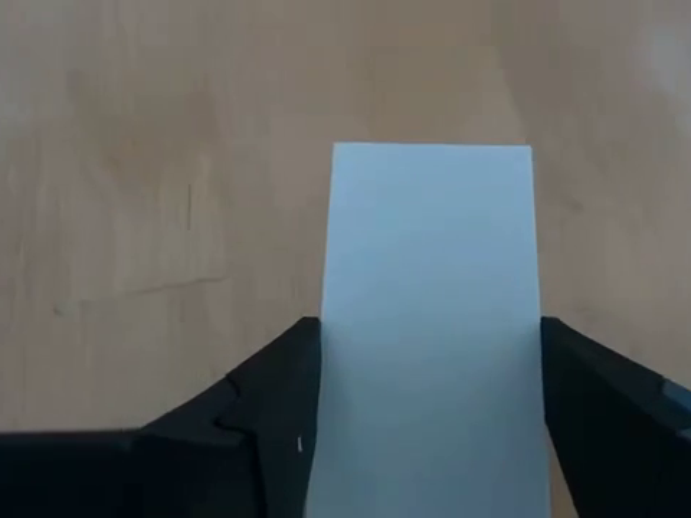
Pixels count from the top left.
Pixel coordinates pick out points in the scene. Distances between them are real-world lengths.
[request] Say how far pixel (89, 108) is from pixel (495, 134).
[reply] 12.4 cm
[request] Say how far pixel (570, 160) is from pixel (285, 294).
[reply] 9.2 cm
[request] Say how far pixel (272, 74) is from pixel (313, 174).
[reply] 3.8 cm
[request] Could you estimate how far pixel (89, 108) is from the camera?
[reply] 14.8 cm
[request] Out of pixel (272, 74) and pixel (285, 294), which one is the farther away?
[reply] pixel (272, 74)
